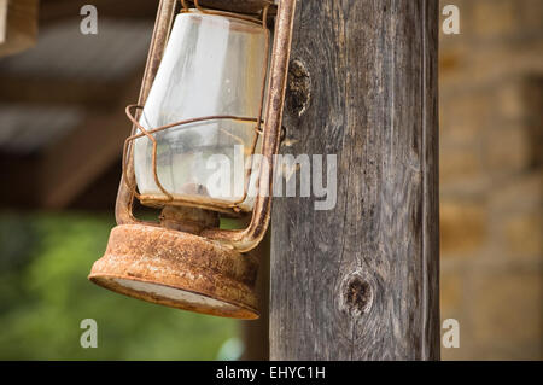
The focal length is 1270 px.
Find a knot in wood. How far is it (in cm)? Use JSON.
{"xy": [357, 295], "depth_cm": 91.1}
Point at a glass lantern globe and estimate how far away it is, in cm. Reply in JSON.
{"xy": [197, 92], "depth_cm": 87.7}
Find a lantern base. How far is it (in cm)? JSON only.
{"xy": [177, 272], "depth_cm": 85.1}
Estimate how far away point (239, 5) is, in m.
0.89
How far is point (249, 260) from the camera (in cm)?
89.2
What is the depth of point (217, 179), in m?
0.86
